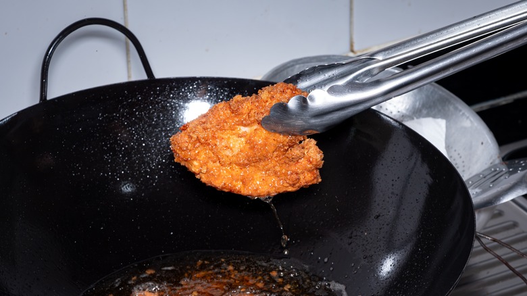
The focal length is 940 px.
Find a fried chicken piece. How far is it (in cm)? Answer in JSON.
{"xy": [247, 147], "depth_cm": 75.0}
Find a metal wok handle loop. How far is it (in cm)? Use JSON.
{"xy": [77, 27], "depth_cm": 81.1}
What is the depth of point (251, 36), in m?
0.986
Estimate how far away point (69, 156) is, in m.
0.823
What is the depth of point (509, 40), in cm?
69.6
